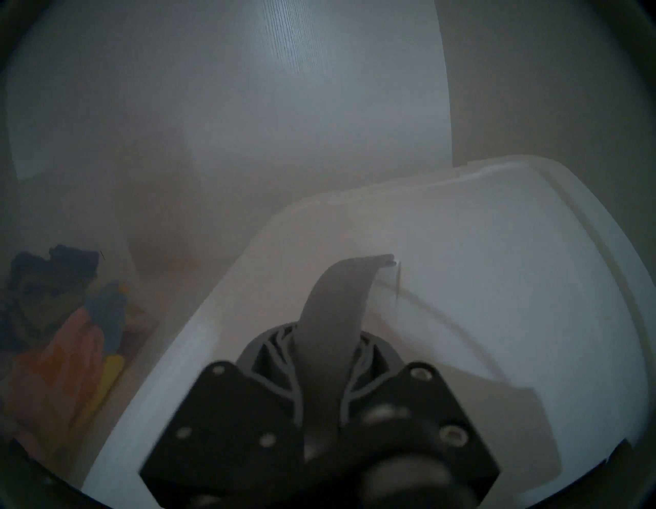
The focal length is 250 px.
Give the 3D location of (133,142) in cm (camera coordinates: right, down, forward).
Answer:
(-34.8, -19.9, 40.2)

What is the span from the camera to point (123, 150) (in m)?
0.41

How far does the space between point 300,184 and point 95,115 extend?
16.36 inches

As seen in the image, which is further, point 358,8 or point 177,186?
point 177,186

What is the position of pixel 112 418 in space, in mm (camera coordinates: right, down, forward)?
(-204, 161, 188)

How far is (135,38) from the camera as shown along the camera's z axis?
322 mm

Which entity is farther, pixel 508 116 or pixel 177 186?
pixel 177 186

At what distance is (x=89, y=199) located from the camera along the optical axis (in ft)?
1.44

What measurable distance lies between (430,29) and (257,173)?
38.7 cm

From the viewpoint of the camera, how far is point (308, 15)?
0.34m

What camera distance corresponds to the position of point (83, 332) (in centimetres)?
20.9

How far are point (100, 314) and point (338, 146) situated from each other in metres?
0.42

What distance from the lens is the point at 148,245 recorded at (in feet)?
1.61

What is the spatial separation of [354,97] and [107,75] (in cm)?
44.8

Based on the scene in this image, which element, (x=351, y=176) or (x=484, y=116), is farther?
(x=351, y=176)

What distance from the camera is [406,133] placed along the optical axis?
1.393 feet

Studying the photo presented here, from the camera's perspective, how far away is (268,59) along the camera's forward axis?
0.36 meters

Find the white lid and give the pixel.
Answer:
(496, 284)
